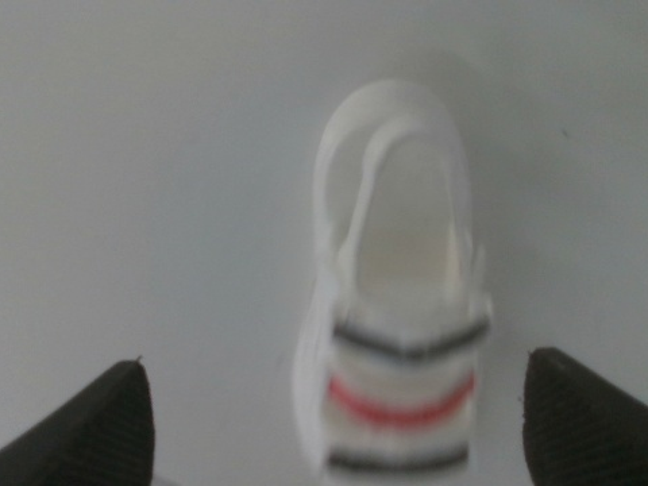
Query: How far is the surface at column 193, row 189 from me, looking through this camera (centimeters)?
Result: Approximately 19.6 centimeters
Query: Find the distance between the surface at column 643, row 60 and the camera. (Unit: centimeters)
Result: Approximately 19.7 centimeters
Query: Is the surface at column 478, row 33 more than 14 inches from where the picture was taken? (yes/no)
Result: No
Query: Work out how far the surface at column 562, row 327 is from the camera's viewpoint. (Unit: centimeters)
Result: Approximately 21.0 centimeters
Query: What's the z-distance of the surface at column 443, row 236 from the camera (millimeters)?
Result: Approximately 202 millimeters
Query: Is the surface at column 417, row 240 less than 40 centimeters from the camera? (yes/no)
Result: Yes
